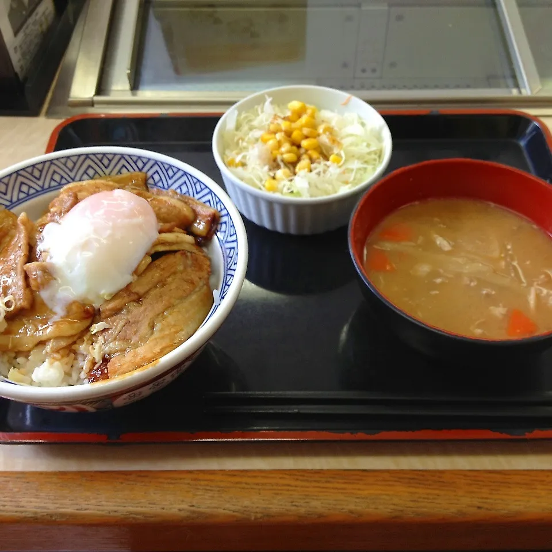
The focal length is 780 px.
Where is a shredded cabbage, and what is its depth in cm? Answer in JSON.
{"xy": [322, 172], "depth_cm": 51.4}
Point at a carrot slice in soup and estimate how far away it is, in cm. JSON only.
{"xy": [397, 233], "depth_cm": 46.1}
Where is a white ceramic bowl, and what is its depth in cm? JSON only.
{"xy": [300, 206], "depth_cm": 48.4}
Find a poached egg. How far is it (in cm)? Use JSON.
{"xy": [96, 248], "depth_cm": 40.5}
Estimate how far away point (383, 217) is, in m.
0.466
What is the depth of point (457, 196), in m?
0.480
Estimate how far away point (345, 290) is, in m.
0.480
